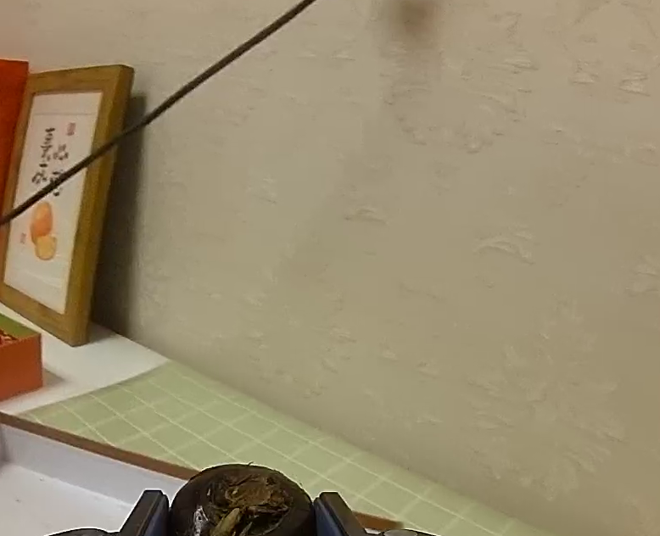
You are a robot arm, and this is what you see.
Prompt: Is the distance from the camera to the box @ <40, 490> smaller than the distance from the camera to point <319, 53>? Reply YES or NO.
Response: YES

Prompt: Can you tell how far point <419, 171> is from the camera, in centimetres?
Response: The camera is 54cm from point <419, 171>.

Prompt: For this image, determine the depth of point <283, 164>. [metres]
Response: Close to 0.63m.

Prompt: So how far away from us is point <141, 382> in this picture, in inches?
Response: I'd say 25in.

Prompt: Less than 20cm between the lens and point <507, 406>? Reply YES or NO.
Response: NO

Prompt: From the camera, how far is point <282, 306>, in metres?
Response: 0.65m, roughly.

